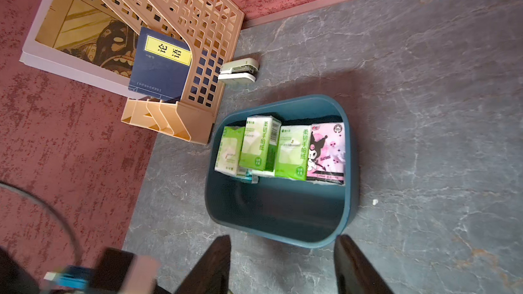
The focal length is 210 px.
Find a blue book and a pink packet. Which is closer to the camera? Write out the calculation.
Blue book: pixel (162, 59), depth ≈ 47.4 cm
Pink packet: pixel (326, 149), depth ≈ 27.3 cm
Compare the depths: 27.3 < 47.4
Answer: pink packet
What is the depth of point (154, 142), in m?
0.738
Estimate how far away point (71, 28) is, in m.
0.441
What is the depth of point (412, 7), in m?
0.286
